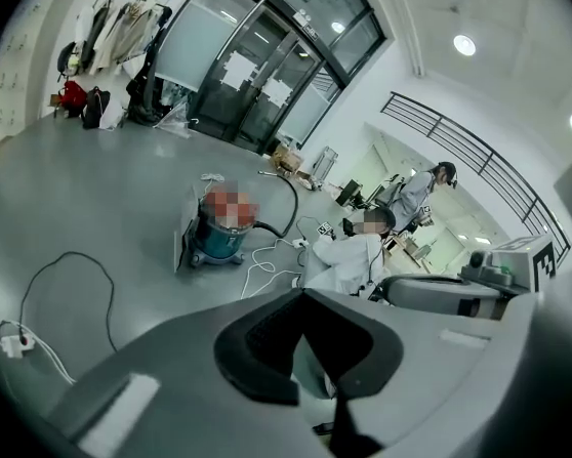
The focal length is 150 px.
- nearer to lens (point [353, 182] / point [169, 199]): point [169, 199]
- distance camera to point [412, 125]: 2.63 metres
- point [405, 132] observed depth: 2.79 metres
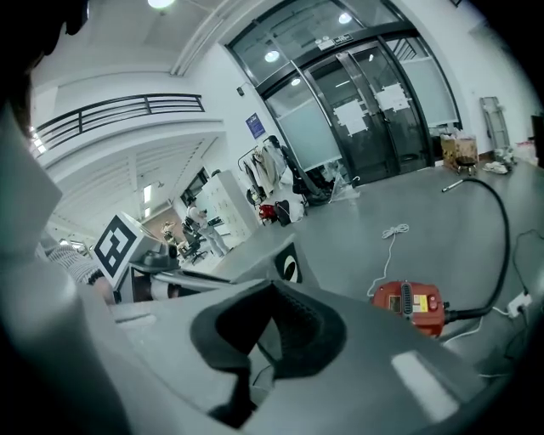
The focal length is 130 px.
- nearer to lens (point [253, 144] / point [257, 217]): point [253, 144]
- distance camera to point [206, 225]: 2.81 metres
- point [189, 181] observed depth: 4.36 metres
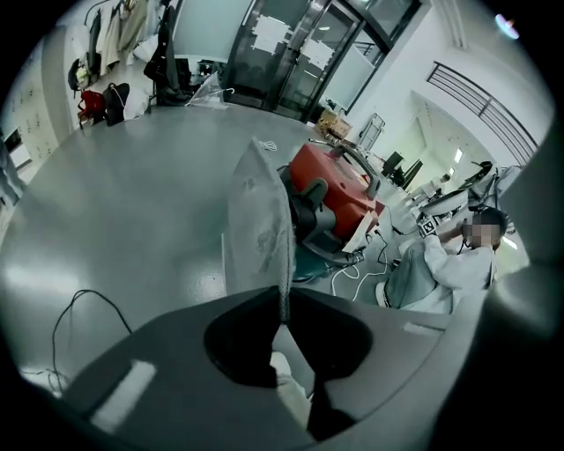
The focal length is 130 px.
- nearer to lens (point [262, 101] / point [186, 119]): point [186, 119]
- distance camera to point [339, 119]: 1.99 metres
- point [160, 179] observed depth: 0.53 metres
